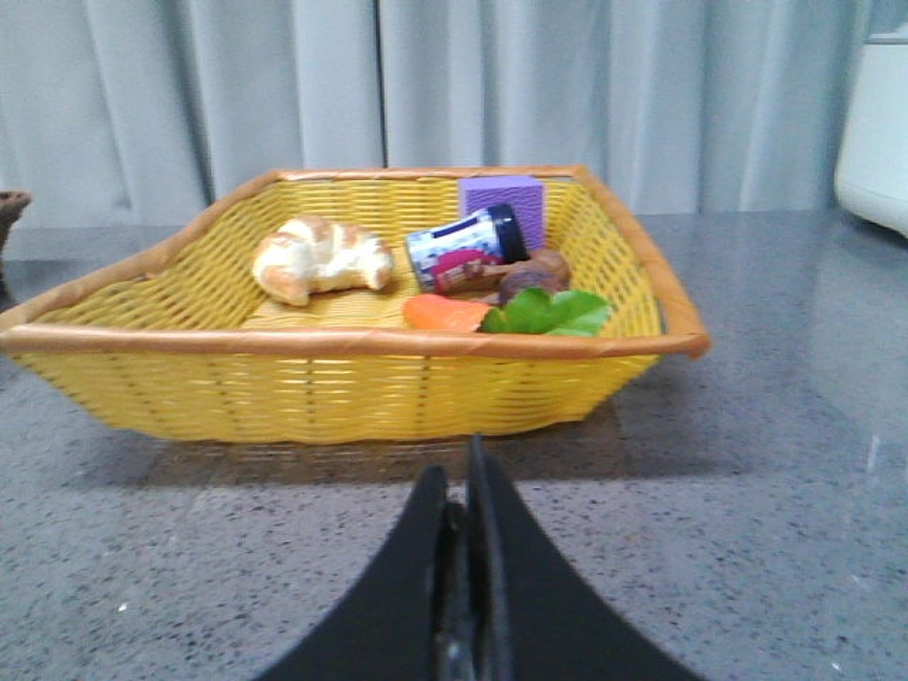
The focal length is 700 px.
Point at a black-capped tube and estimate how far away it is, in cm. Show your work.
Pixel: (464, 246)
Opposite edges: (413, 266), (520, 228)
Apparent size = sqrt((520 - 413)^2 + (266 - 228)^2) = 114 px
Actual size ≈ 7.7 cm
Distance = focal length * actual size / apparent size = 700 * 7.7 / 114 = 47.3 cm
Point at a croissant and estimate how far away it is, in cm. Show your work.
Pixel: (322, 258)
Opposite edges: (251, 271), (383, 245)
Apparent size = sqrt((383 - 251)^2 + (271 - 245)^2) = 135 px
Actual size ≈ 9.4 cm
Distance = focal length * actual size / apparent size = 700 * 9.4 / 135 = 48.7 cm
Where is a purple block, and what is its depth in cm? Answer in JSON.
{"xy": [529, 202], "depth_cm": 51.7}
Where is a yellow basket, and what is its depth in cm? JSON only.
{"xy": [356, 375], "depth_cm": 27.2}
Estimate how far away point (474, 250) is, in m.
0.469
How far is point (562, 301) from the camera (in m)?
0.306
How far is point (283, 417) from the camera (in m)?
0.289
